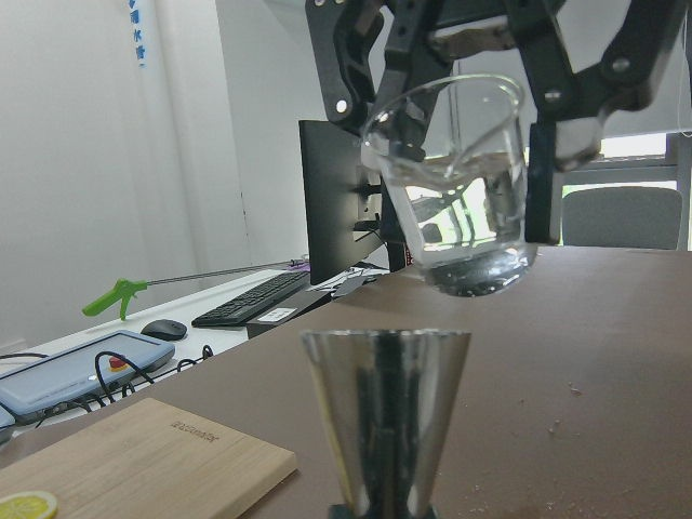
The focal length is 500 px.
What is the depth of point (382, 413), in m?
0.127
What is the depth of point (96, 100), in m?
2.540
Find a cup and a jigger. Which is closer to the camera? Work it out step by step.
Cup: at (443, 143), depth ≈ 16.5 cm
Jigger: at (385, 383), depth ≈ 12.5 cm
Compare the depths: 12.5 < 16.5
Closer: jigger
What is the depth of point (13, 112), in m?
2.251
